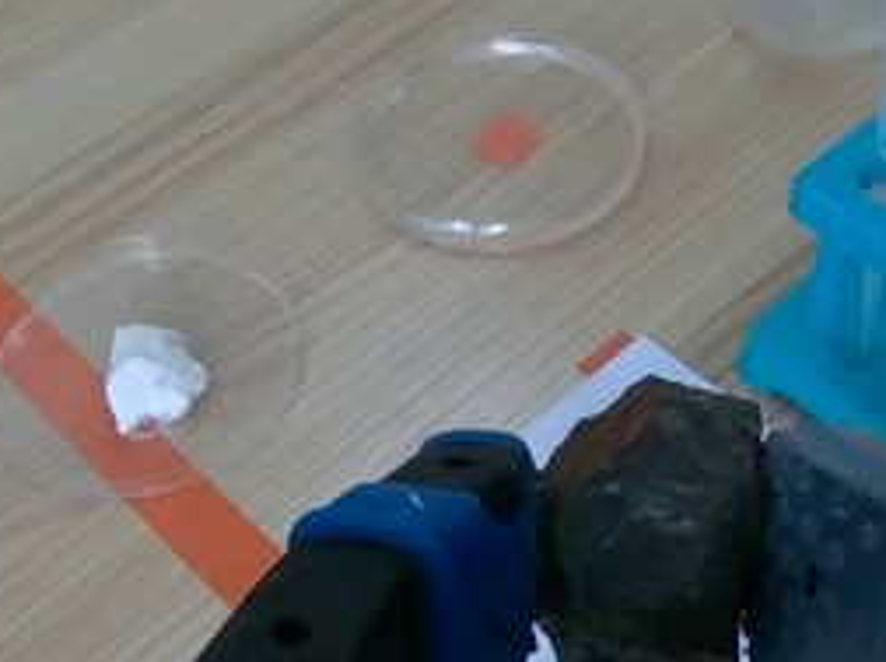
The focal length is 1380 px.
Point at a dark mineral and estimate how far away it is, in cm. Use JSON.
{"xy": [649, 555], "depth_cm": 13.6}
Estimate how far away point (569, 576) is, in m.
0.140
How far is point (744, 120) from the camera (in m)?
0.444
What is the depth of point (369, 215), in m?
0.430
